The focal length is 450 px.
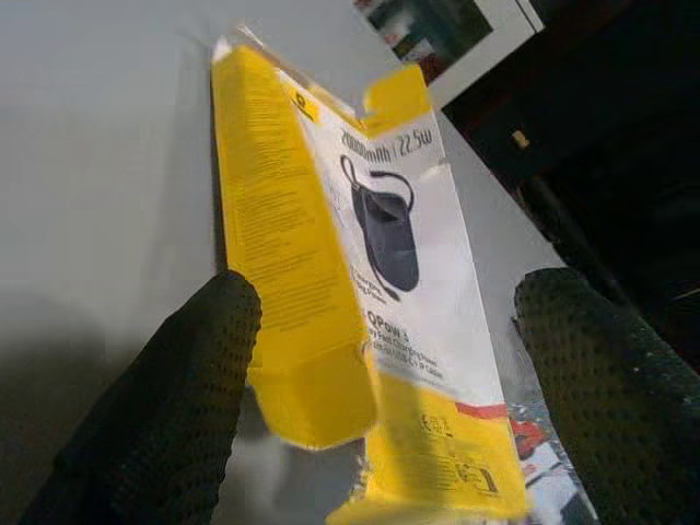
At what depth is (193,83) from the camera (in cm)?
18.4

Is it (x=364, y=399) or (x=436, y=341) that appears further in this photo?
(x=436, y=341)

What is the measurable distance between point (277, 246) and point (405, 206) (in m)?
0.099

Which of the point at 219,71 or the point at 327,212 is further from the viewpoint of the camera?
the point at 219,71

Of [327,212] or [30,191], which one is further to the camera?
[327,212]

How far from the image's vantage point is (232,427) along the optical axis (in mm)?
82

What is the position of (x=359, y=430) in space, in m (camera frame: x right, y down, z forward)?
(0.002, 0.042, 0.111)

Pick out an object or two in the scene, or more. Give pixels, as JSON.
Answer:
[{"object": "yellow package", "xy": [361, 296]}]

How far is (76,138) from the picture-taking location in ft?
0.423

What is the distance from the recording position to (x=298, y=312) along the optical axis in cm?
12.4

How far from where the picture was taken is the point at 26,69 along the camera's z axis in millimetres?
127

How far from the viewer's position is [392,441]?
0.390 feet

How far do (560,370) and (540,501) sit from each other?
178 millimetres

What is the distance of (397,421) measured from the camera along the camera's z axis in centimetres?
12.6

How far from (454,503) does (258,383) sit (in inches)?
2.57

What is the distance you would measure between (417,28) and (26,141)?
0.971 metres

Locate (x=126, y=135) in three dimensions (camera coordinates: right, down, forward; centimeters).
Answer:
(-7.3, -4.1, 14.4)

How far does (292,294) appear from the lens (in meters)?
0.127
